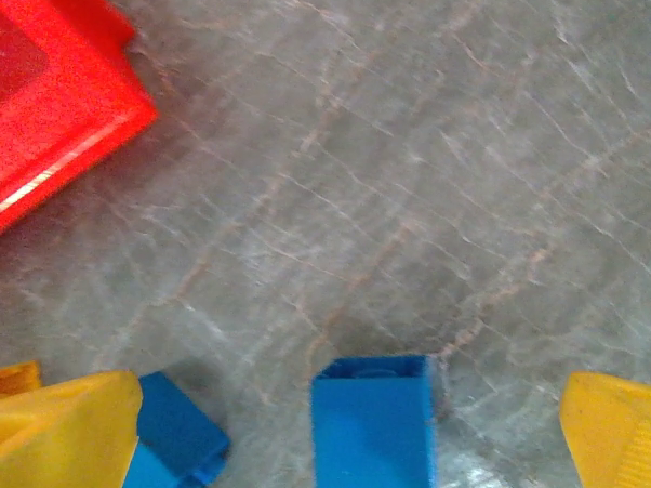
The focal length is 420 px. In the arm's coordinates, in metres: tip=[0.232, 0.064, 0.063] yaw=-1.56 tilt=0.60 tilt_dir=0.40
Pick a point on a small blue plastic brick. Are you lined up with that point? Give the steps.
Small blue plastic brick: pixel (373, 414)
Where the gripper would land if lowered vertically: (373, 369)
Error right in the image ≈ 0.000 m
Error up in the image ≈ -0.011 m
Image right, in the arm's axes = (cos(yaw), sin(yaw)) = (cos(-1.56), sin(-1.56)) = (0.011, -1.000)
Image up, in the arm's axes = (-sin(yaw), cos(yaw)) = (1.000, 0.011)
Move = error right × image right + error up × image up = 0.000 × (0.011, -1.000) + (-0.011) × (1.000, 0.011) = (-0.011, 0.000) m
Target = tip + move = (0.232, 0.064) + (-0.011, 0.000) = (0.221, 0.064) m
Distance to move = √((-0.011)² + 0.000²) = 0.011 m
Lined up (within 0.02 m)? 0.011 < 0.02, so yes
